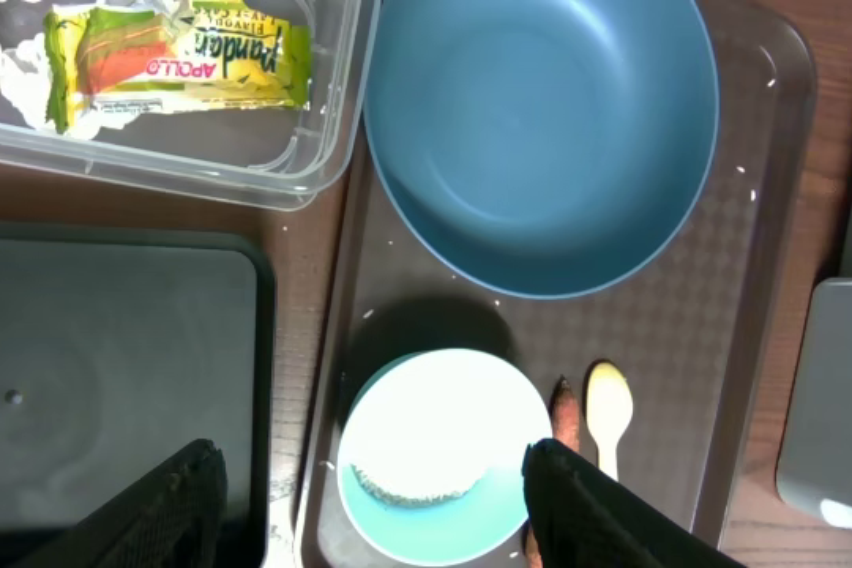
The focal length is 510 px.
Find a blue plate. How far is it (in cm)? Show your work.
Position in the image: (541, 109)
Edges: (371, 149), (712, 149)
Size in the image = 712 - 371 = 341 px
True size ≈ 19.0 cm
Depth = focal length × true size / size in the image = 510 × 19.0 / 341 = 28.4 cm
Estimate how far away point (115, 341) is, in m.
0.275
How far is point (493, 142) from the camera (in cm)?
30.8
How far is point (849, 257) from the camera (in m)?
0.361
